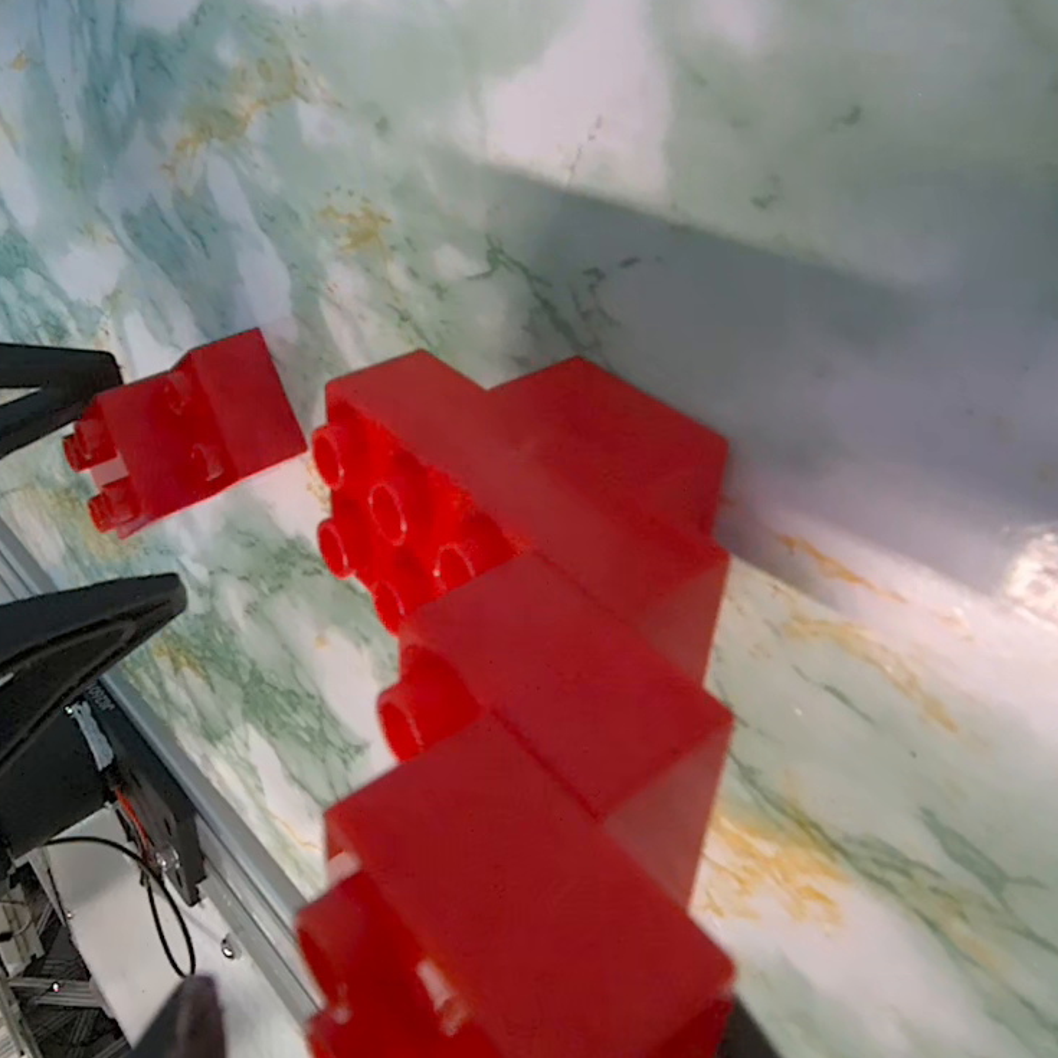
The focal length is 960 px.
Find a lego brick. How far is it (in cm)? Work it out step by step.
Position in the image: (508, 647)
Edges: (404, 623), (717, 787)
Apparent size = sqrt((717 - 404)^2 + (787 - 623)^2) = 353 px
Physical size ≈ 3.4 cm
Depth = focal length * physical size / apparent size = 960 * 3.4 / 353 = 9.2 cm
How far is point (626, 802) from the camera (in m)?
0.087
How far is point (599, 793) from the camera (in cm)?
8.6
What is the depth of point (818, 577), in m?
0.132
